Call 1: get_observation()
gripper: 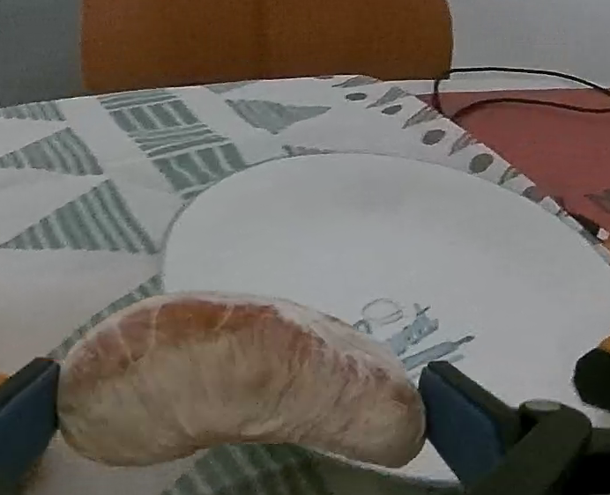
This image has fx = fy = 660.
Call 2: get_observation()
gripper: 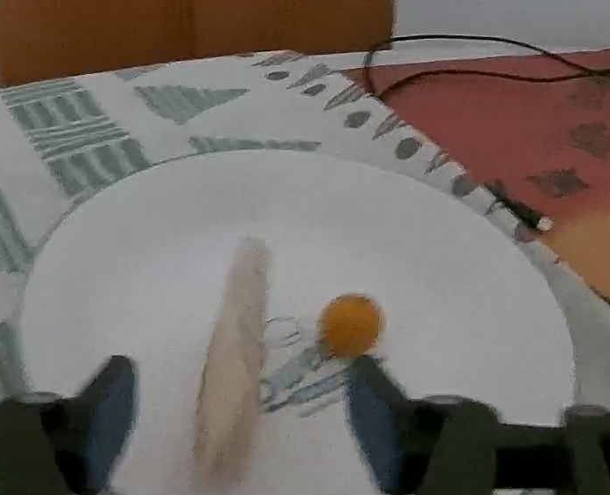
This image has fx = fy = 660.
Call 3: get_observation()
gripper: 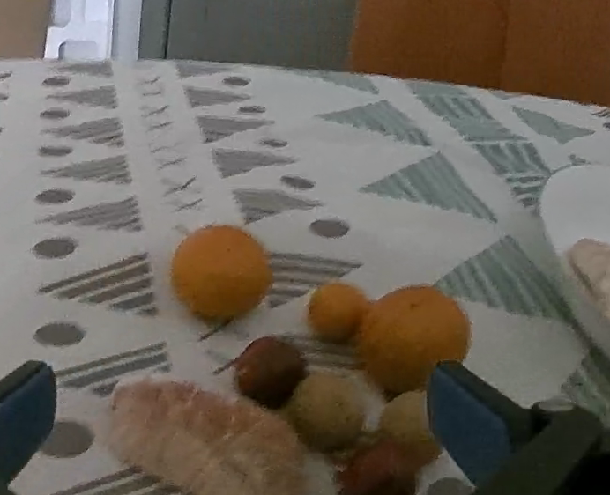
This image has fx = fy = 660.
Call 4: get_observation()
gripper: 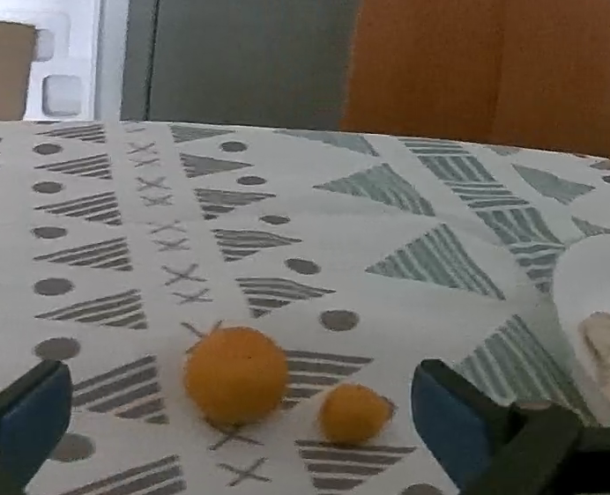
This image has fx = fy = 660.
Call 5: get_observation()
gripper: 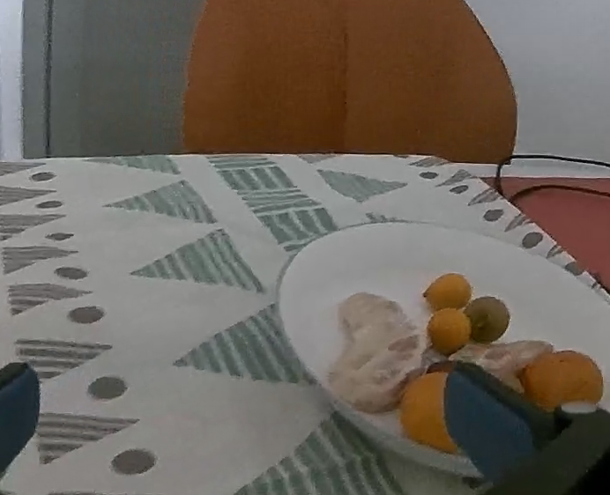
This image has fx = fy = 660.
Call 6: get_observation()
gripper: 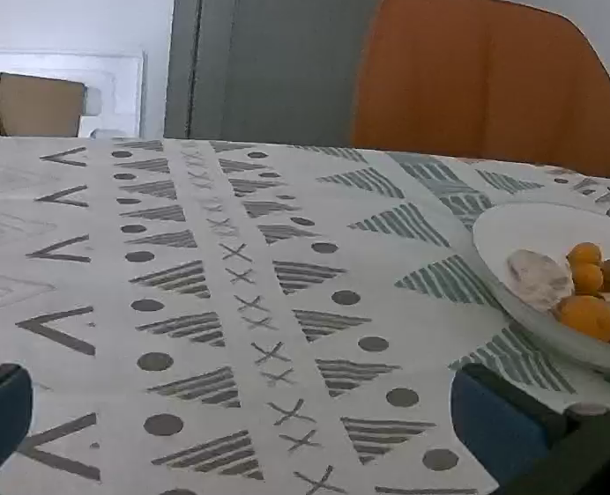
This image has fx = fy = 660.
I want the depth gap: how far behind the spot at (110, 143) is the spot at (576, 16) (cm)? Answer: Roughly 79.4 centimetres.
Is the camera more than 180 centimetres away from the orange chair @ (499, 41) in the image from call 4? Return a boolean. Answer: False
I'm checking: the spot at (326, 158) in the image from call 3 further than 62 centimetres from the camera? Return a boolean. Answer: False
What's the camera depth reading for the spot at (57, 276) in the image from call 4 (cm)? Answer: Roughly 29.0 centimetres.
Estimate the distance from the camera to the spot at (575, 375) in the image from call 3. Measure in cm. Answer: Roughly 26.1 centimetres.
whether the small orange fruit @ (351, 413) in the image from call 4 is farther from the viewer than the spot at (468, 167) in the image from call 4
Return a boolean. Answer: False
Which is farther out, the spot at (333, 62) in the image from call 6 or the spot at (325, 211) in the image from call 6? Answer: The spot at (333, 62) in the image from call 6.
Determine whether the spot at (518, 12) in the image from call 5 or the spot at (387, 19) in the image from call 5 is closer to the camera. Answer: The spot at (387, 19) in the image from call 5.
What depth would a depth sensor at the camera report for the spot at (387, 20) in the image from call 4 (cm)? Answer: Roughly 65.0 centimetres.
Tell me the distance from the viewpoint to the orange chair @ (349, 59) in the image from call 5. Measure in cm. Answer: Roughly 82.9 centimetres.
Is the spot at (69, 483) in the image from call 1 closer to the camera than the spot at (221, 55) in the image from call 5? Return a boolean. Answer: True
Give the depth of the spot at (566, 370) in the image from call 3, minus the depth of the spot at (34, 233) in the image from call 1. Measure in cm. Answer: -4.0 centimetres.
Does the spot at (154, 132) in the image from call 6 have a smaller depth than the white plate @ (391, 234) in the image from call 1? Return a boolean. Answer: False
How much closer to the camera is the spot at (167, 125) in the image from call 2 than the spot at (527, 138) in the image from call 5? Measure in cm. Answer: 79.4 centimetres.
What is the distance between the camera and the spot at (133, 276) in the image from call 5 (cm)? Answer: Roughly 36.7 centimetres.
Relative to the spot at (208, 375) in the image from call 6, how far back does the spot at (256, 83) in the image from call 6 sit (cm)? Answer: Roughly 144.2 centimetres.
